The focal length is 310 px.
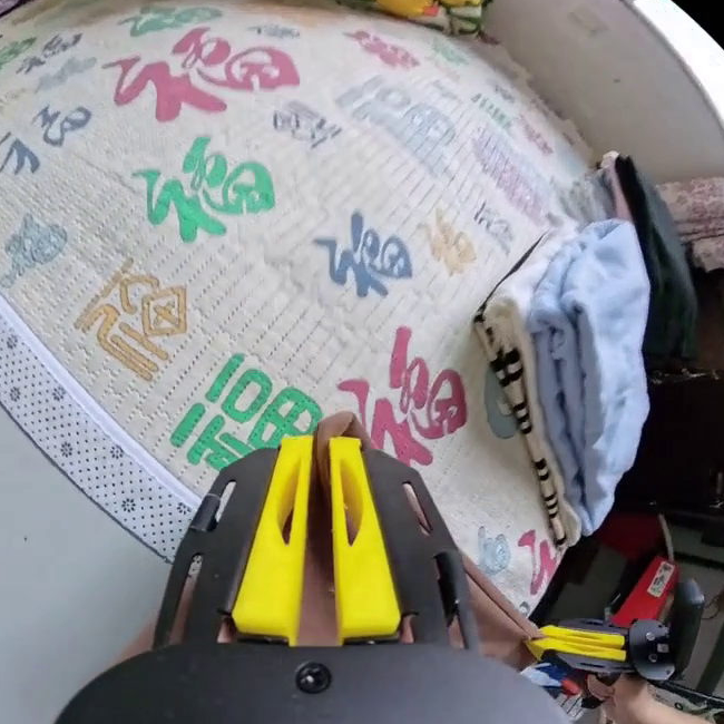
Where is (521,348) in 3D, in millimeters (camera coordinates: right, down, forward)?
(170, -21, 318)

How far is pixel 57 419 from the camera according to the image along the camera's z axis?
0.553 ft

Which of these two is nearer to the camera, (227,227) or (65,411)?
(65,411)

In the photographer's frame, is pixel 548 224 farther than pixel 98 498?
Yes

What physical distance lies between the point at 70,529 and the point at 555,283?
1.681 ft

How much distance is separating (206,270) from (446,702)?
0.29m

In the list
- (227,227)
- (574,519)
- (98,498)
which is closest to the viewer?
(98,498)

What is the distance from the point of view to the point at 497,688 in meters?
0.03

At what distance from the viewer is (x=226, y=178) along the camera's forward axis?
26.3 centimetres

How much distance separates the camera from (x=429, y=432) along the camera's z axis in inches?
12.23

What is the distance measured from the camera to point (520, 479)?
0.37 metres

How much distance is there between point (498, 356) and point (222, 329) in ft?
0.96

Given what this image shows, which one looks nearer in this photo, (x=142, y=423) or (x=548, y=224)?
(x=142, y=423)

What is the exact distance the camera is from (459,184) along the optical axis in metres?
0.40

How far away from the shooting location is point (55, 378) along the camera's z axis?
17.5cm

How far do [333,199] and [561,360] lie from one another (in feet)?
0.92

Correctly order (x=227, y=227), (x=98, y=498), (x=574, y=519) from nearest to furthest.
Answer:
(x=98, y=498) < (x=227, y=227) < (x=574, y=519)

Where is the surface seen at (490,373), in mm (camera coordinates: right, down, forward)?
(152, 9, 360)

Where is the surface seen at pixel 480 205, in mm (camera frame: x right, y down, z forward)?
(167, -224, 408)

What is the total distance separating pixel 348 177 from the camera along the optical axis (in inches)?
12.56

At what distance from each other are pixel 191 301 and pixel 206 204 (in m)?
0.10

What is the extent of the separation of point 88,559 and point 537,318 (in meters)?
0.45

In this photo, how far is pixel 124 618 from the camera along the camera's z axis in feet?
0.47
